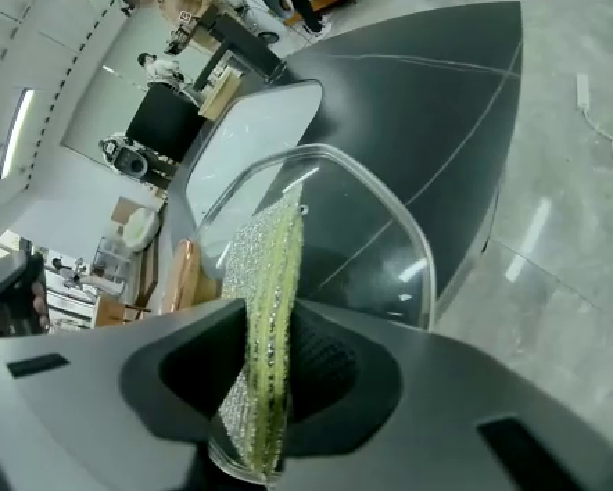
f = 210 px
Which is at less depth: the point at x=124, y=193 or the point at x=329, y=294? The point at x=329, y=294 is nearer the lens.
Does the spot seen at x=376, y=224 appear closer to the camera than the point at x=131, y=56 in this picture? yes
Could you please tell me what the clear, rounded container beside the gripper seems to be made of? Clear plastic or glass
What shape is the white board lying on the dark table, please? Rectangular with rounded corners
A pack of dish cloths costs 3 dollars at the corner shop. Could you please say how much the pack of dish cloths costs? 3 dollars
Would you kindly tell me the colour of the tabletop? The tabletop is dark grey with pale veins.
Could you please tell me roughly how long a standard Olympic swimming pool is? 50 metres
